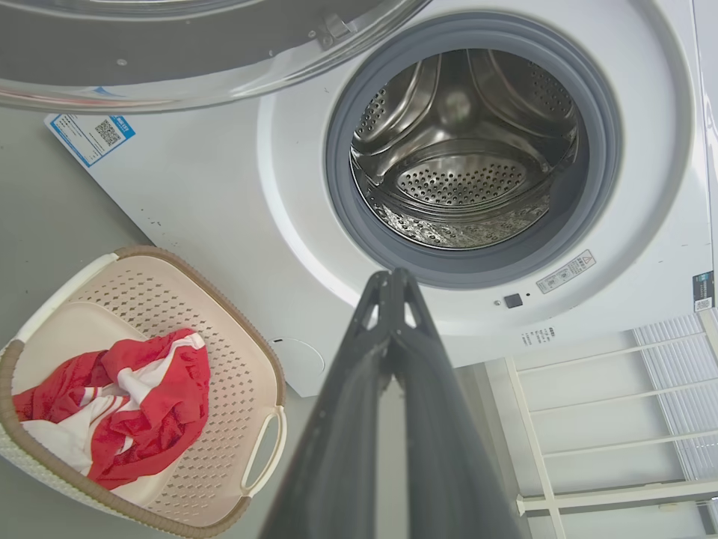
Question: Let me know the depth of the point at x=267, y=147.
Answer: The camera is 458 millimetres from the point at x=267, y=147.

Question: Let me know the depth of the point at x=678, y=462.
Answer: The camera is 1442 millimetres from the point at x=678, y=462.

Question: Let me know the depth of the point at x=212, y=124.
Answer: The camera is 441 millimetres from the point at x=212, y=124.

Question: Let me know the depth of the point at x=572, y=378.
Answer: The camera is 1760 millimetres from the point at x=572, y=378.

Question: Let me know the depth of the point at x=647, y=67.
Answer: The camera is 320 millimetres from the point at x=647, y=67.

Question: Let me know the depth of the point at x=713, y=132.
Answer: The camera is 336 millimetres from the point at x=713, y=132.

